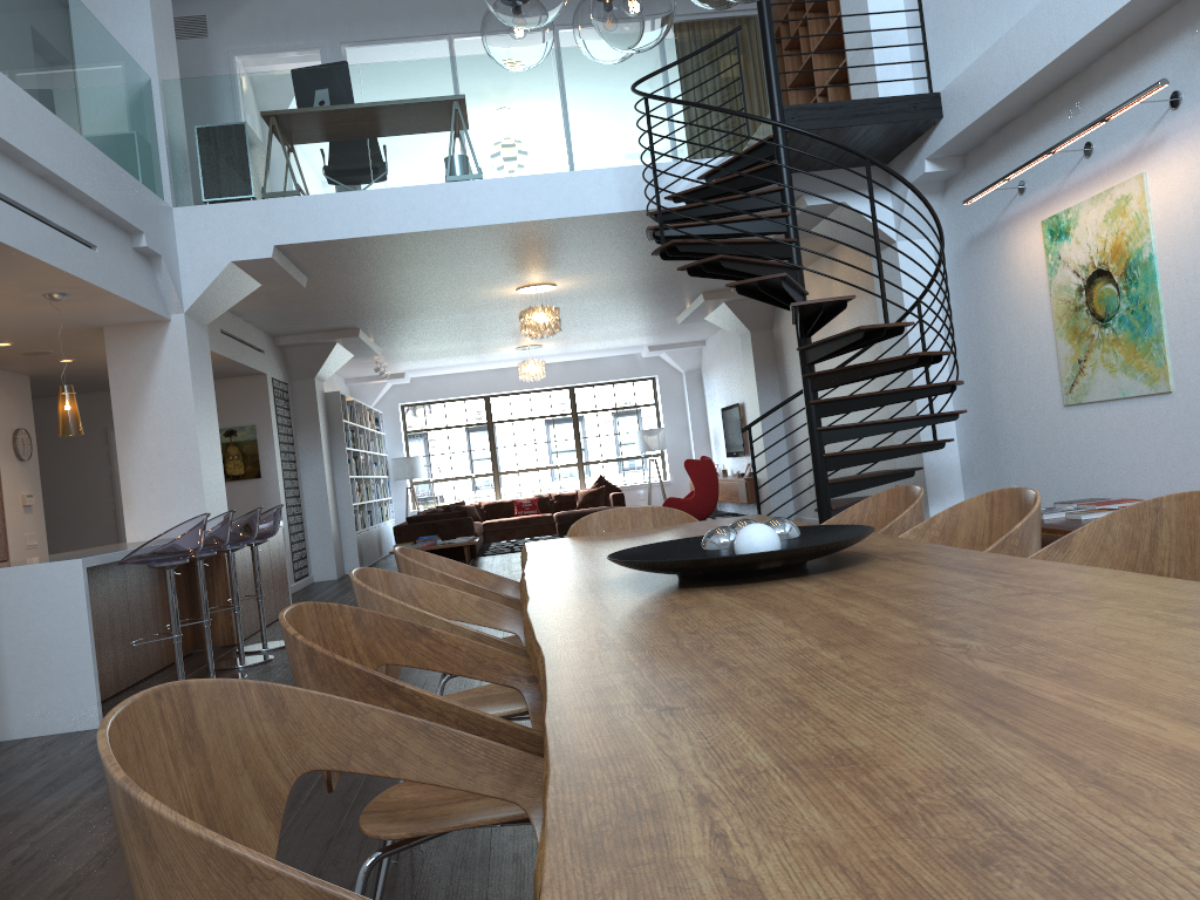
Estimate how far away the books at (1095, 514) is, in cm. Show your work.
Edge pixels: (1065, 514), (1119, 508)
Physical size ≈ 28.3 cm
Size in pixels = √((1119 − 1065)² + (514 − 508)²) = 54 px
Focal length ≈ 1040 px
Depth = focal length × physical size ÷ size in pixels = 1040 × 28.3 ÷ 54 = 545.0 cm
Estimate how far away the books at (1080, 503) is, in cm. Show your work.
Edge pixels: (1053, 506), (1113, 501)
Physical size ≈ 35.3 cm
Size in pixels = √((1113 − 1053)² + (506 − 501)²) = 60 px
Depth = focal length × physical size ÷ size in pixels = 1040 × 35.3 ÷ 60 = 611.9 cm
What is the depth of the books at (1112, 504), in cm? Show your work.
Edge pixels: (1076, 506), (1141, 501)
Physical size ≈ 36.7 cm
Size in pixels = √((1141 − 1076)² + (506 − 501)²) = 65 px
Depth = focal length × physical size ÷ size in pixels = 1040 × 36.7 ÷ 65 = 587.2 cm
